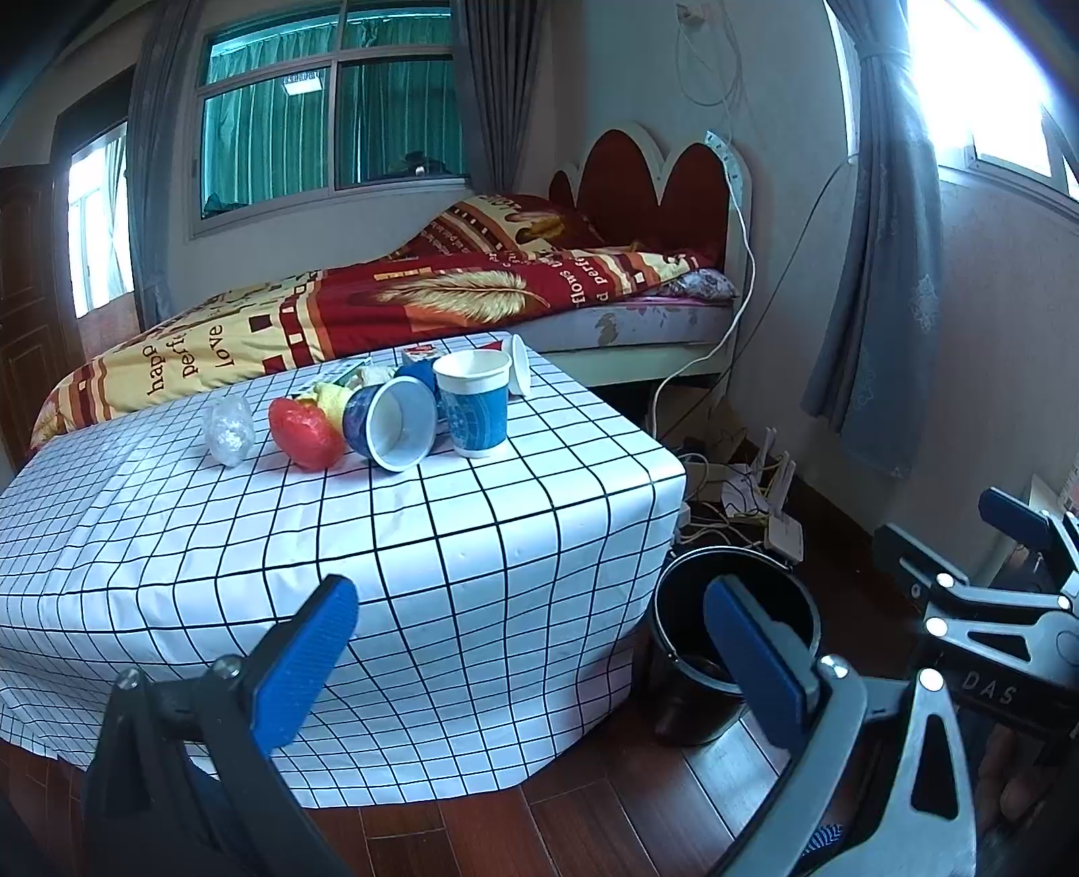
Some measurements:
Tallying items from right to left across the image, does the red crumpled wrapper get tallied before the upright blue paper cup?
No.
Keeping the upright blue paper cup visible while masking the red crumpled wrapper, from which side of the image should a card slide in: right or left?
Left.
